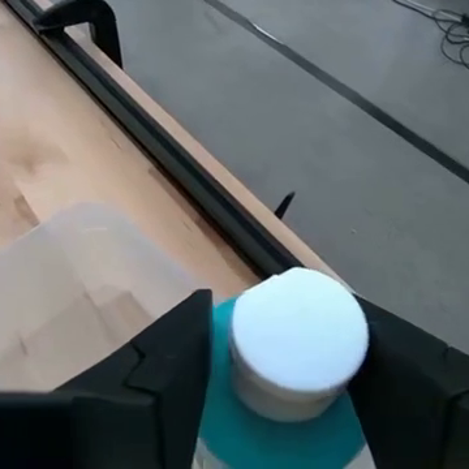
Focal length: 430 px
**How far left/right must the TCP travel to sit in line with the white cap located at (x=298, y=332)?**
0.2 cm to the right

